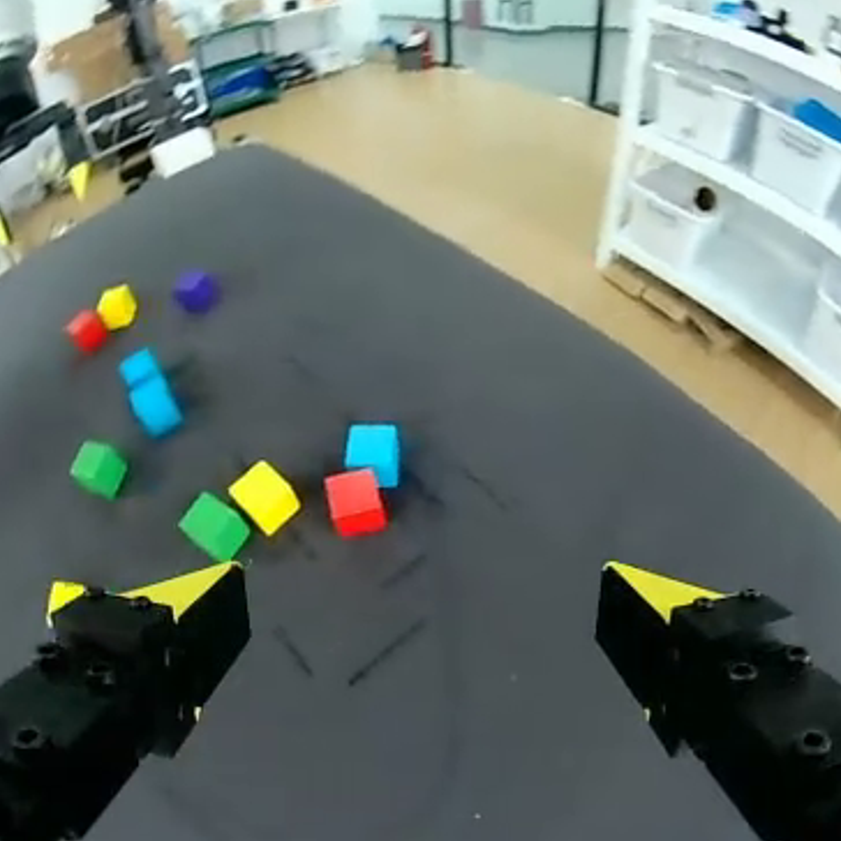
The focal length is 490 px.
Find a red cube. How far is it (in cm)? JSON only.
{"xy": [356, 507], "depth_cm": 28.1}
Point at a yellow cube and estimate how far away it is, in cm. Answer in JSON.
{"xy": [264, 495], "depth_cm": 28.5}
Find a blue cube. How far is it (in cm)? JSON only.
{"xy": [370, 440], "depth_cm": 30.9}
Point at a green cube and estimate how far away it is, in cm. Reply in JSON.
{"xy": [211, 521], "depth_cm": 27.2}
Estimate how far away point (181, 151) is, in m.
2.042
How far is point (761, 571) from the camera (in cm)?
26.3
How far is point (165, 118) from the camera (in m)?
1.959
